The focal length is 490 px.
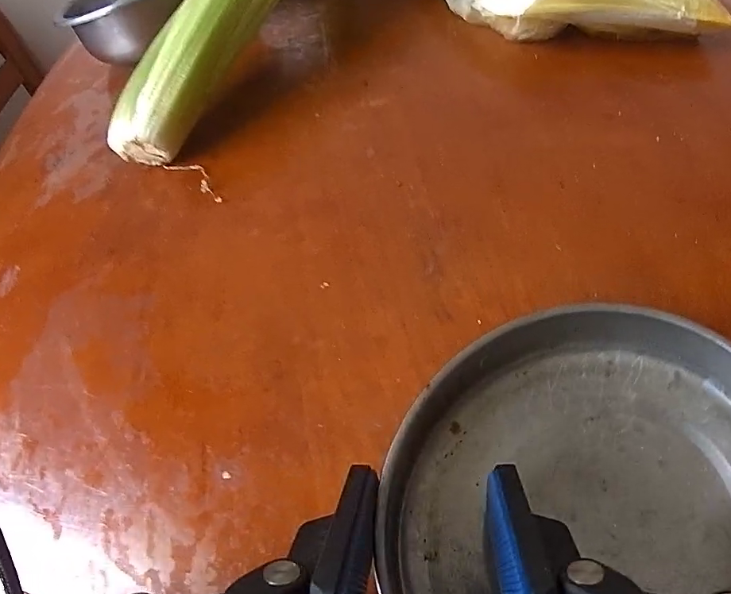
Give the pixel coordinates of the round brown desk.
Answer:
(362, 244)

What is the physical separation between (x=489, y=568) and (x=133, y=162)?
0.847 ft

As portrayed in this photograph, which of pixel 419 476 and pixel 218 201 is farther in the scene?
pixel 218 201

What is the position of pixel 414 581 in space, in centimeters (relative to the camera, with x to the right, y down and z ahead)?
(1.1, 7.3, 11.0)

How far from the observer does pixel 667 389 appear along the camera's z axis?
5.16 inches

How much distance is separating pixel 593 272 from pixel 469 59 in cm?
16.2

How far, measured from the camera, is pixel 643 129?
0.217 meters

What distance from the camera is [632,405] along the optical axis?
0.132m

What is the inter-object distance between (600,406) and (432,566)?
70 mm

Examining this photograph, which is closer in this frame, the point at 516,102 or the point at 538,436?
the point at 538,436

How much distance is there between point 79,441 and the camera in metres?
0.159

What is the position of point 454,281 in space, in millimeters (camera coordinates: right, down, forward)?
(32, -6, 175)

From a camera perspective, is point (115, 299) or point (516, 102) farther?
point (516, 102)

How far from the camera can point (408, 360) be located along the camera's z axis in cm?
16.0

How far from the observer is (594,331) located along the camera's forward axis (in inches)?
5.43

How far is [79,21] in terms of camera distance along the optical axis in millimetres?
255

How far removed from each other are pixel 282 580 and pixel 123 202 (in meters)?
0.213

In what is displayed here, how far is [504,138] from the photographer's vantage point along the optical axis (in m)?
0.216
